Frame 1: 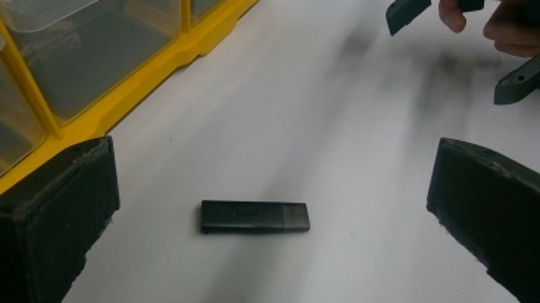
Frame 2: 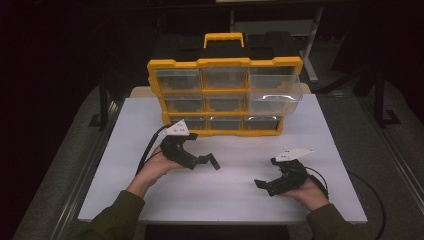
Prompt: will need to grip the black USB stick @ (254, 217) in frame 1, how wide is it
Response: approx. 17 millimeters

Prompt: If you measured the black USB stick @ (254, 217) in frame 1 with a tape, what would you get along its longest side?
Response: approx. 61 millimeters

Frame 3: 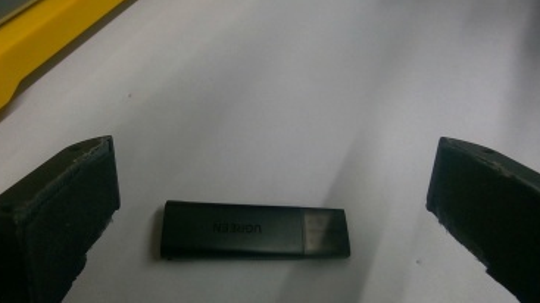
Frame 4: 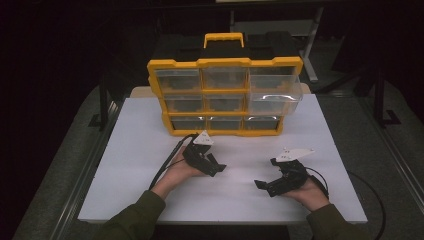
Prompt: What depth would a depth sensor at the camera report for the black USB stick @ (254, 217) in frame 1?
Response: approx. 178 millimeters

